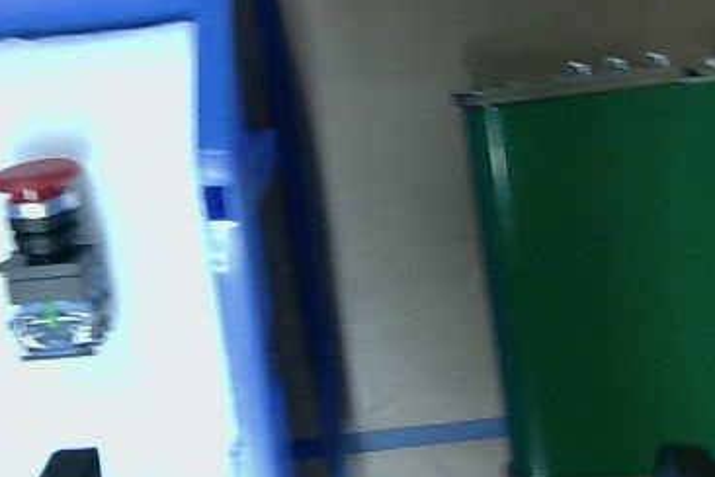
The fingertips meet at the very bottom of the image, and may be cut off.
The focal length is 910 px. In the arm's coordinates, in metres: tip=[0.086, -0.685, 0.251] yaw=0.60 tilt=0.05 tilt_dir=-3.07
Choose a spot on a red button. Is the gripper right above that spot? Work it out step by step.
Red button: pixel (40, 180)
Going straight down, the gripper lands at: (373, 216)
Offset right in the picture ≈ -0.132 m
Offset up in the picture ≈ 0.027 m
Picture right, in the arm's axes = (cos(yaw), sin(yaw)) = (cos(0.60), sin(0.60)) = (0.825, 0.565)
Picture up, in the arm's axes = (-sin(yaw), cos(yaw)) = (-0.565, 0.825)
Move = offset right * picture right + offset up * picture up = -0.132 * (0.825, 0.565) + 0.027 * (-0.565, 0.825) = (-0.124, -0.052) m
Goal = tip + move = (0.086, -0.685) + (-0.124, -0.052) = (-0.038, -0.737) m
Distance to move = sqrt((-0.124)^2 + (-0.052)^2) = 0.134 m
Lined up (within 0.02 m)? 0.134 >= 0.02, so no
